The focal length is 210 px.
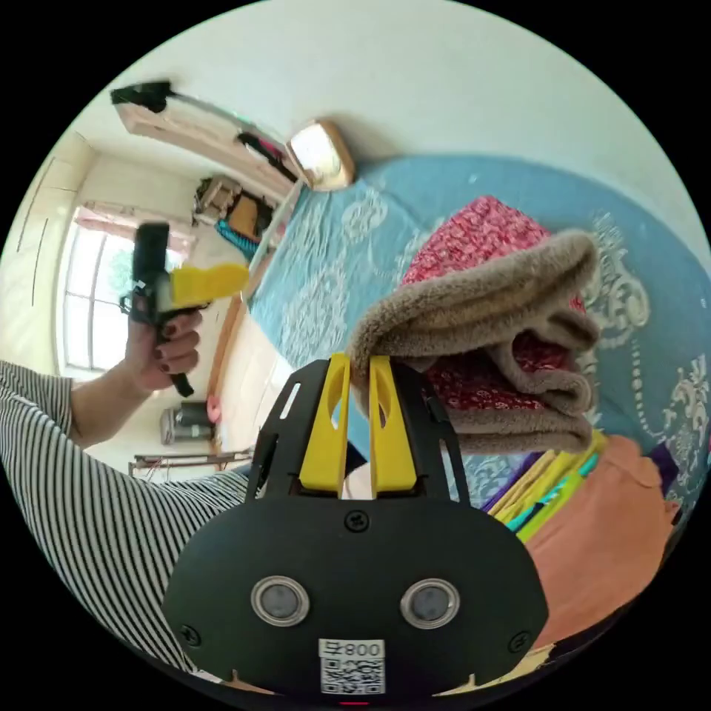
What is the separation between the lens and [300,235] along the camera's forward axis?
1.029 meters

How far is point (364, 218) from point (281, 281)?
1.911ft

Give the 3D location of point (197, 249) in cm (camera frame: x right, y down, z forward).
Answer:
(-245.0, -169.7, 231.7)

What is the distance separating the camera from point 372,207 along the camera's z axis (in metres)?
0.707

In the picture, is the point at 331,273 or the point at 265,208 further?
the point at 265,208

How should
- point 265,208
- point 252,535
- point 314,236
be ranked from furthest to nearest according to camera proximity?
point 265,208, point 314,236, point 252,535

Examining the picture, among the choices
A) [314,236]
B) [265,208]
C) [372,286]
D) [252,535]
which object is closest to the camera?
[252,535]

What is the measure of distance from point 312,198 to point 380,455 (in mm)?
1440

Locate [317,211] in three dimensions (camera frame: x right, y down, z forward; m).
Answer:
(-0.231, -0.826, 0.965)

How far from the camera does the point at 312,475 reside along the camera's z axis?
0.060m

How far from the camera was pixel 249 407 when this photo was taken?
2.439 m

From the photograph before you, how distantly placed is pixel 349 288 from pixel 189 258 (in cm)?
329.2

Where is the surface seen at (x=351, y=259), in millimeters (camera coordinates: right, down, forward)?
(-29, -383, 730)

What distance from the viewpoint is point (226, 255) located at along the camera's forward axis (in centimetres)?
268.5

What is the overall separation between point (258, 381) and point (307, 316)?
1831 millimetres

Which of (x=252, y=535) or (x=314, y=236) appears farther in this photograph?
(x=314, y=236)

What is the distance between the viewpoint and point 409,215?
23.08 inches

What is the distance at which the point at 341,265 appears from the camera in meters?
0.761

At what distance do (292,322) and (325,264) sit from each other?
301 mm

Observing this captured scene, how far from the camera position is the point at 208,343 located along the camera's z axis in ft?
10.541

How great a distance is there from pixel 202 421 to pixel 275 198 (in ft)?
12.911

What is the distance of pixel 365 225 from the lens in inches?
28.12

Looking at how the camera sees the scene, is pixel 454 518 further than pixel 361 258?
No
